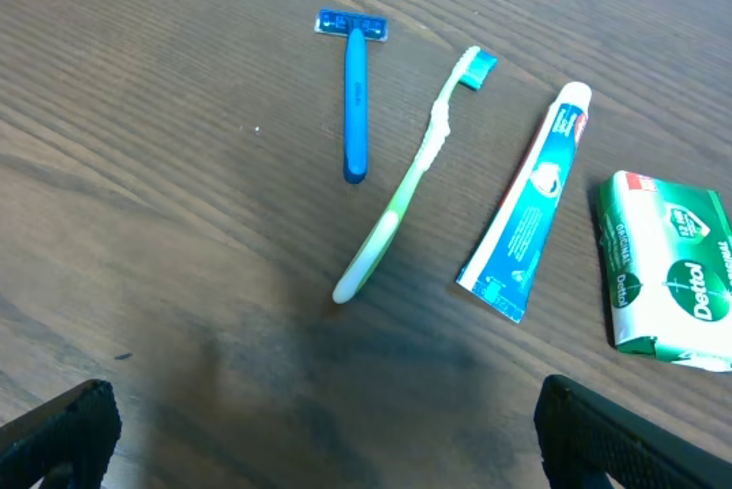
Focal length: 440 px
Q1. Would it be wrong to say the green box at (676, 275) is in the left half of the picture?
A1. Yes

Q2. In a selfie-style mirrored version of this photo, is the green box at (676, 275) on the right side?
A2. No

